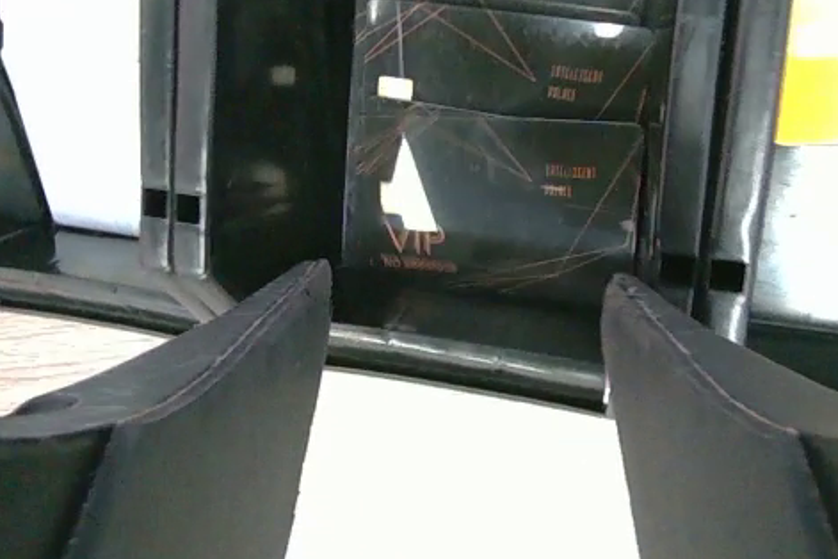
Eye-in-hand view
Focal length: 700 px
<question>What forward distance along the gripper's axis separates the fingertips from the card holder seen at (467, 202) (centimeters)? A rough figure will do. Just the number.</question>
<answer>6</answer>
